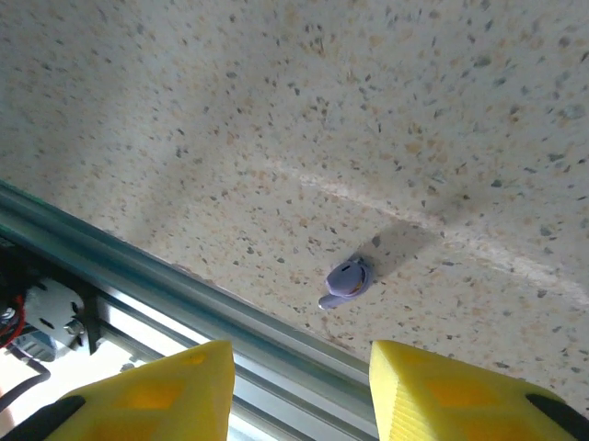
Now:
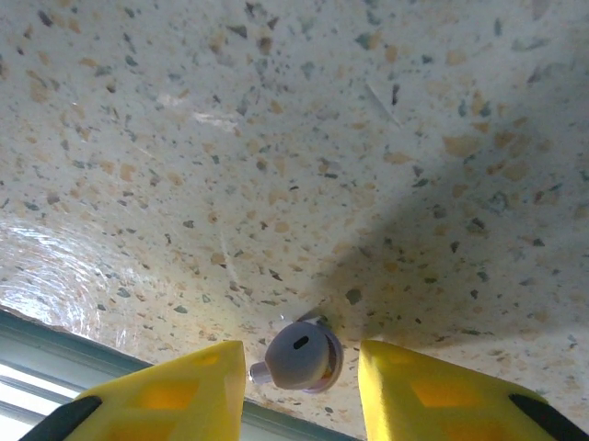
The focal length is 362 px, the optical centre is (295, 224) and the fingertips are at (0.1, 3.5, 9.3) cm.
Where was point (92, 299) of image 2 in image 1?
[232, 256]
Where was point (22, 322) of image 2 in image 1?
[189, 278]
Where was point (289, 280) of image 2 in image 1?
[340, 233]
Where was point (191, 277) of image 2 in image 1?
[288, 235]
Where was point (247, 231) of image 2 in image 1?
[317, 203]
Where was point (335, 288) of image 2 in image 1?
[365, 236]
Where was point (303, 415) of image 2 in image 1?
[355, 351]
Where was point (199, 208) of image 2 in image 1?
[294, 191]
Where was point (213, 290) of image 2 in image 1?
[299, 244]
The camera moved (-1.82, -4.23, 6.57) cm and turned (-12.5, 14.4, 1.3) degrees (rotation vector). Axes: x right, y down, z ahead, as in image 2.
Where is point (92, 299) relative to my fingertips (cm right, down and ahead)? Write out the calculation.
In image 1: (232, 256)
Lens distortion: small
Corrected for the turn = (232, 256) rotated by (12.5, -14.4, -1.3) degrees = (131, 178)
Disparity in y = 178 - 299 = -121 px
Pixels from centre = 178 - 224 = -46 px
Depth = (focal length * move down - pixels from centre * move ahead) / disparity = (362 * (-4.23) - (-46) * 6.57) / (-121) = (-1531.26 - (-302.22)) / (-121) = -1229.04 / (-121) = 10.2 cm
Right of the camera = (x - centre x) * depth / focal length = (92 - 295) * 10.2 / 362 = -5.7 cm
Down from the camera = (y - centre y) * depth / focal length = (299 - 224) * 10.2 / 362 = 2.1 cm
From the fingertips = (right, down, depth) - fingertips = (-5.7, 2.1, 10.2) - (0.1, 3.5, 9.3) = (-5.8, -1.4, 0.9) cm
Between the fingers? no
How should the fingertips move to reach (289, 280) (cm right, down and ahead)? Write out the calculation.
In image 1: (340, 233)
Lens distortion: small
Corrected for the turn = (340, 233) rotated by (12.5, -14.4, -1.3) degrees = (247, 153)
Disparity in y = 153 - 280 = -127 px
Pixels from centre = 153 - 224 = -71 px
Depth = (focal length * move down - pixels from centre * move ahead) / disparity = (362 * (-4.23) - (-71) * 6.57) / (-127) = (-1531.26 - (-466.47)) / (-127) = -1064.79 / (-127) = 8.4 cm
Right of the camera = (x - centre x) * depth / focal length = (289 - 295) * 8.4 / 362 = -0.1 cm
Down from the camera = (y - centre y) * depth / focal length = (280 - 224) * 8.4 / 362 = 1.3 cm
From the fingertips = (right, down, depth) - fingertips = (-0.1, 1.3, 8.4) - (0.1, 3.5, 9.3) = (-0.2, -2.2, -0.9) cm
Between the fingers? no
